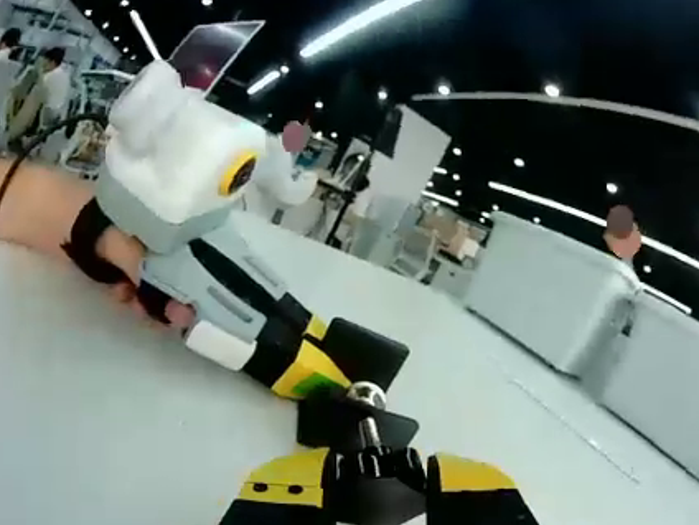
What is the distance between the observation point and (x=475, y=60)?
3.17m

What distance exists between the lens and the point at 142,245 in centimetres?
14.2

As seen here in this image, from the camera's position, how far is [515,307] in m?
0.78

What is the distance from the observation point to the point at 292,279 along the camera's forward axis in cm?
41.2

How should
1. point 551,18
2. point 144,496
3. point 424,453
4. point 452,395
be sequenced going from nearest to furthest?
point 144,496
point 424,453
point 452,395
point 551,18

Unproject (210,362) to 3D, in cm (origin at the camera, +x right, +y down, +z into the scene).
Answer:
(-8.0, 5.5, 18.0)

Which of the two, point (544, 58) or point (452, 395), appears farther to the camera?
point (544, 58)

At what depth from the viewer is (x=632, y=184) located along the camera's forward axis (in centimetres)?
313.9

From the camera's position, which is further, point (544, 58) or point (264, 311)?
point (544, 58)

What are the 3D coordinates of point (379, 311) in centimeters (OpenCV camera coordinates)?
(4.1, 6.6, 46.6)

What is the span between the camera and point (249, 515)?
63 millimetres

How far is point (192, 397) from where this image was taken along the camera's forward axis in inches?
5.73

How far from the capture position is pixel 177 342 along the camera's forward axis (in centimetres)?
18.1

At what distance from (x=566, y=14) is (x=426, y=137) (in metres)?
3.23

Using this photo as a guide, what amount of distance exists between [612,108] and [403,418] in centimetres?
340.5

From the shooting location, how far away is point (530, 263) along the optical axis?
30.15 inches

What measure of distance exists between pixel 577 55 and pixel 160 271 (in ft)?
11.02

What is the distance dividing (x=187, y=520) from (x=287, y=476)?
0.148 ft

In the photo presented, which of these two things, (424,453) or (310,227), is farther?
(310,227)

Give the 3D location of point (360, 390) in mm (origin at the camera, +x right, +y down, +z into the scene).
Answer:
(4, 62, 161)

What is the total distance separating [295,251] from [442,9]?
3.35 metres

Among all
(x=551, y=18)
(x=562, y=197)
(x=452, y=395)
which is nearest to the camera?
(x=452, y=395)

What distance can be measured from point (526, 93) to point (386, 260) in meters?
2.47
